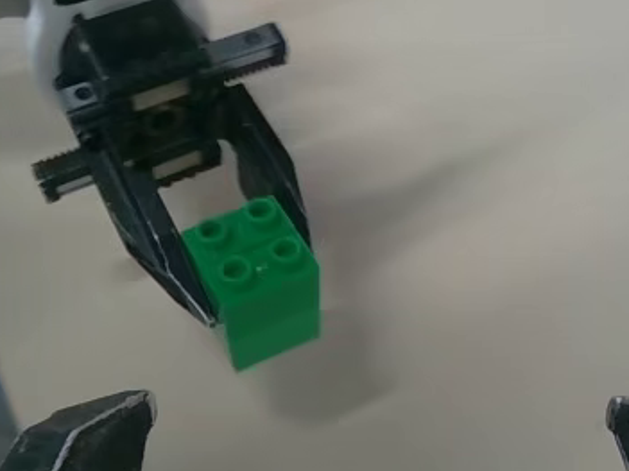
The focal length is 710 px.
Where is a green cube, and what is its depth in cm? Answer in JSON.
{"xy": [257, 267], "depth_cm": 20.8}
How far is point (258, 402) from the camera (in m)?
0.241
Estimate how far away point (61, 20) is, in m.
0.235
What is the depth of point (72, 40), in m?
0.236
